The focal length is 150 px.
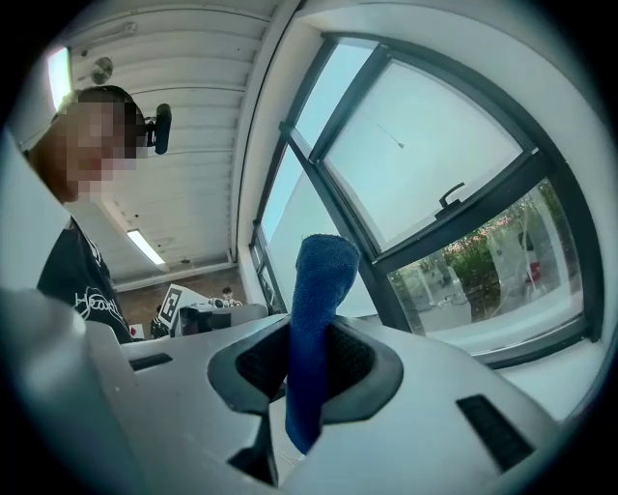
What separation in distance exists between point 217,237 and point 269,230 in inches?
63.57

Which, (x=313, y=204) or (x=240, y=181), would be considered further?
(x=240, y=181)

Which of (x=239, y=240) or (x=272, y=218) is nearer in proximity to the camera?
(x=272, y=218)

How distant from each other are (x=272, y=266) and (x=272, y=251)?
23.8 centimetres

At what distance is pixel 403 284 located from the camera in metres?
0.706

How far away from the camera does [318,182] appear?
3.015ft

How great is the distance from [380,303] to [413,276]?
0.722 ft

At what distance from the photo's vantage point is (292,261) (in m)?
1.710

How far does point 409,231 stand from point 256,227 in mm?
2422

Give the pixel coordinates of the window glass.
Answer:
(435, 156)

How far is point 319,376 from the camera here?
0.254 ft

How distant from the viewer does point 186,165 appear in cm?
134.8

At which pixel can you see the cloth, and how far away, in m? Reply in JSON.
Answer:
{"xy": [318, 300], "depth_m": 0.092}

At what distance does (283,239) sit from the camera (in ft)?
5.971

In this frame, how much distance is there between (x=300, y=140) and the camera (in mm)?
1093

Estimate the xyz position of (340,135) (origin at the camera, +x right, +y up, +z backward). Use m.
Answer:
(0.194, 0.683, -0.790)

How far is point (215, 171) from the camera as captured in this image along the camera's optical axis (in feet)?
5.419

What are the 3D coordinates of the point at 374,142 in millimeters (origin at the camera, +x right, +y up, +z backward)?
(344, 540, -650)

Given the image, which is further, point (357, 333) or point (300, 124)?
point (300, 124)
